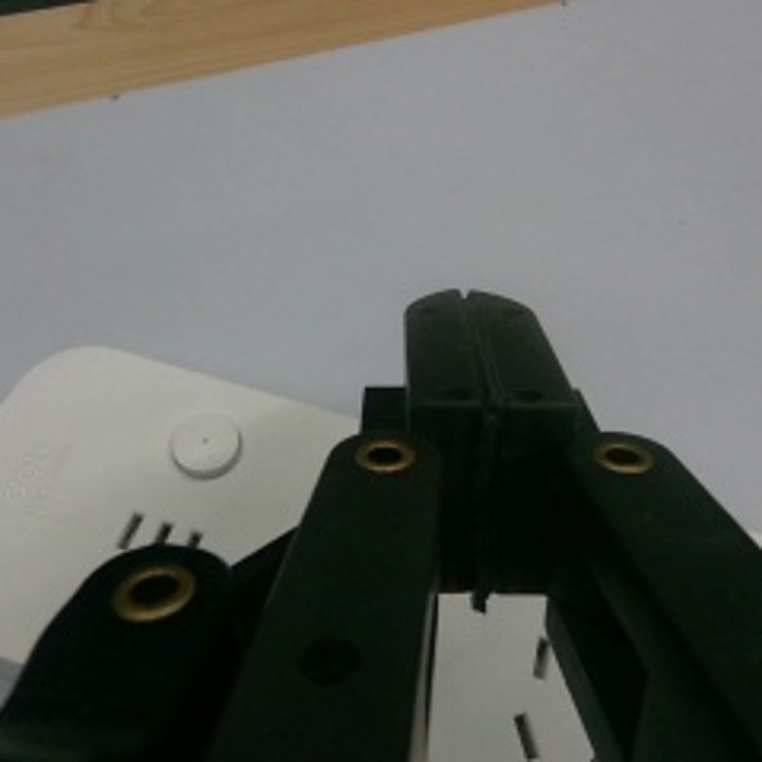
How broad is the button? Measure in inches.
Roughly 0.6 inches.

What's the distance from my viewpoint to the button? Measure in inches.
Roughly 5.8 inches.

